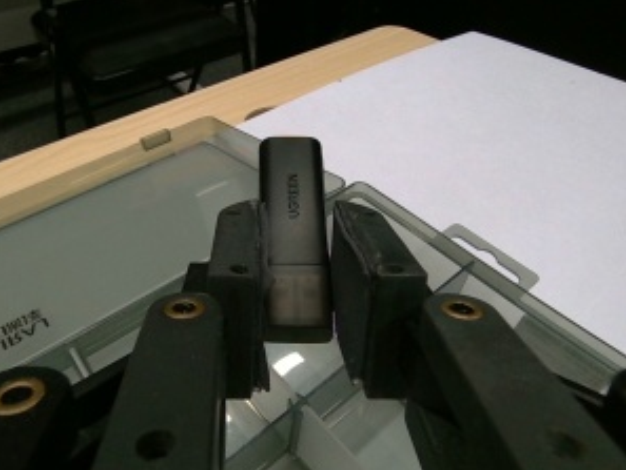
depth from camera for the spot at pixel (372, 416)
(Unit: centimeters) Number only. 18.0
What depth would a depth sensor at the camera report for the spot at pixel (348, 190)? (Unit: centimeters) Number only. 21.8
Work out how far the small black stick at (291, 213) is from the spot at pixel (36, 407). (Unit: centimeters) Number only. 6.4
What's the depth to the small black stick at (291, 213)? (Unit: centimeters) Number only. 10.4
